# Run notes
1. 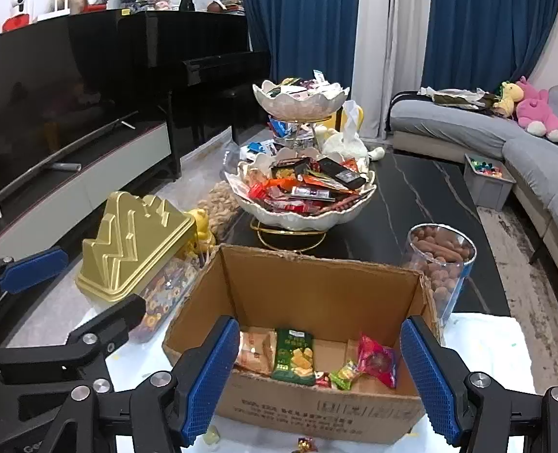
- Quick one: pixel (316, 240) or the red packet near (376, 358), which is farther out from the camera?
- Pixel (316, 240).
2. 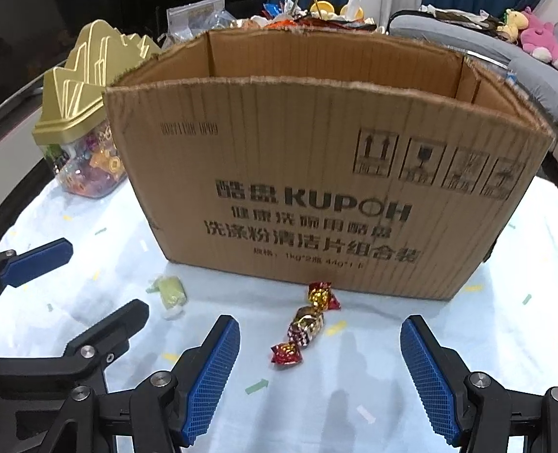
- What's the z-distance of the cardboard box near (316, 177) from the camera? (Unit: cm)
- 13.9 cm.
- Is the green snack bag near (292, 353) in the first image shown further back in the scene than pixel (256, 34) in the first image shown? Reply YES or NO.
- NO.
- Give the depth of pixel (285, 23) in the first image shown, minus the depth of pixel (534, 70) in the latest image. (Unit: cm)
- 120.9 cm.
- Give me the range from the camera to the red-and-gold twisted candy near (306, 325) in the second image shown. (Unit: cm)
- 17.8 cm.
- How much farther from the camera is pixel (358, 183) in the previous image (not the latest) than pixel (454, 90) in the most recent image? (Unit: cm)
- 31.7 cm.
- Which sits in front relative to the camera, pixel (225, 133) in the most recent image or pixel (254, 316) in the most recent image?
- Pixel (225, 133) in the most recent image.
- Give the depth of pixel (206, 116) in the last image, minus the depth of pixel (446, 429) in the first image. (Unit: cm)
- 6.8 cm.
